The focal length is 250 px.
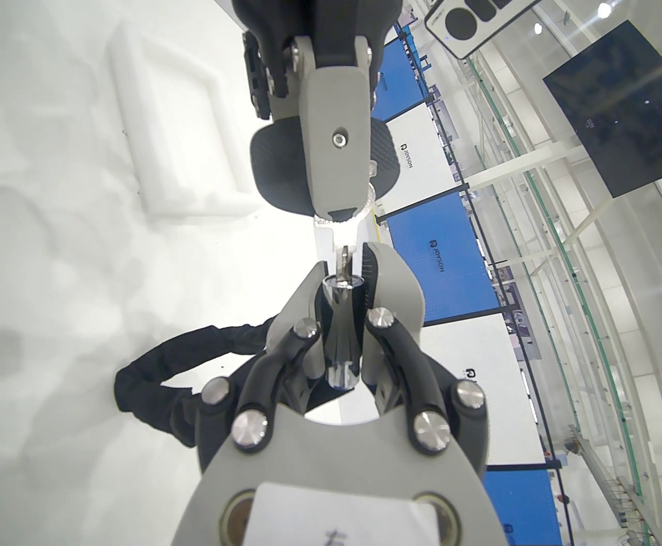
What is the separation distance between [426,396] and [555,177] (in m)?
5.52

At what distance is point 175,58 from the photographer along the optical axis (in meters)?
0.33

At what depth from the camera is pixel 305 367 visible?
8.2cm

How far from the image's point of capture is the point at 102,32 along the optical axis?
0.27 metres

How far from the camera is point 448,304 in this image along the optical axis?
2.88 m

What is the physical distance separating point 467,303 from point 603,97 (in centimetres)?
253.2

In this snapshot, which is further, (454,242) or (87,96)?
(454,242)

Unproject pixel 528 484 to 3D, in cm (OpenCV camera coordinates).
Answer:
(181.1, 214.5, 216.5)

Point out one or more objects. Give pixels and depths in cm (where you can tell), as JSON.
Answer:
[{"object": "black fabric-sleeved cable", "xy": [170, 372]}, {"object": "small silver metal key", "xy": [343, 242], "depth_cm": 10.4}, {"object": "black-and-chrome cylindrical lock barrel", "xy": [339, 321], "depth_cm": 10.4}, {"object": "keyhole", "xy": [341, 282], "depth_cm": 10.6}]

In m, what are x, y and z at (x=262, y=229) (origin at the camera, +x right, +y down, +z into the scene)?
(-0.137, -0.057, 0.452)

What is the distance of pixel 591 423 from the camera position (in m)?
3.53

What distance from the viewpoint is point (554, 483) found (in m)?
2.13

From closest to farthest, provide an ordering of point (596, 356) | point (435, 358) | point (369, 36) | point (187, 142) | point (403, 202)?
1. point (369, 36)
2. point (187, 142)
3. point (435, 358)
4. point (403, 202)
5. point (596, 356)

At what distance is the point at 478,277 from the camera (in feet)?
9.07

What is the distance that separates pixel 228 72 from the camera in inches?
19.09

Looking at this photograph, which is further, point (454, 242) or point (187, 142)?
point (454, 242)

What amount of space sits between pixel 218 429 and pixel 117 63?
1.442 ft

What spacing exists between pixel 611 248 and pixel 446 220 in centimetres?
280.7
